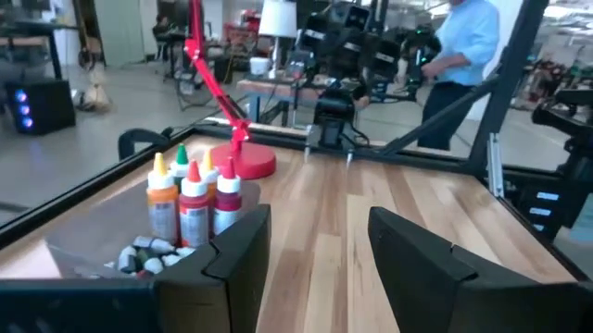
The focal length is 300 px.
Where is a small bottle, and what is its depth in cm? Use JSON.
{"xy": [227, 203], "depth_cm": 37.1}
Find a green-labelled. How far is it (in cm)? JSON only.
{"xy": [182, 153], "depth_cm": 39.2}
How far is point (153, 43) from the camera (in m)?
4.929
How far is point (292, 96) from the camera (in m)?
1.929
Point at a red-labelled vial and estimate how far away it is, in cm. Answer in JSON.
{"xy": [195, 199], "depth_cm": 35.3}
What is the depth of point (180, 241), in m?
0.386
